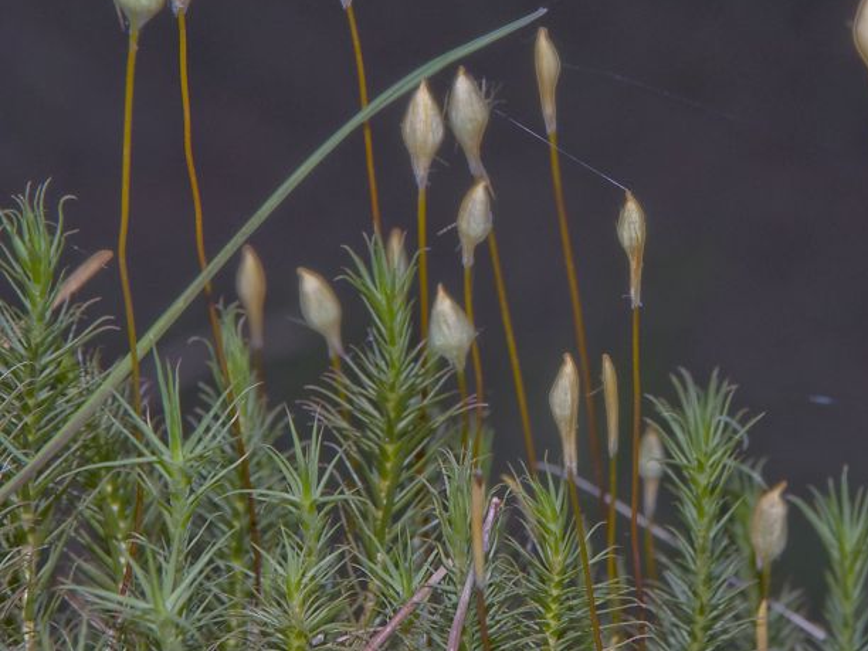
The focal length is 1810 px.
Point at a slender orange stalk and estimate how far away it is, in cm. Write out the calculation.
Pixel: (207, 295)
Edges: (177, 14), (258, 589)
Size in pixels = sqrt((258 - 177)^2 + (589 - 14)^2) = 581 px
Physical size: about 4.5 cm
Distance from the camera = focal length * physical size / size in pixels = 1810 * 4.5 / 581 = 14.0 cm
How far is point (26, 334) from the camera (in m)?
0.137
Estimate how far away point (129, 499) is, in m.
0.140
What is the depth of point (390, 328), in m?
0.141
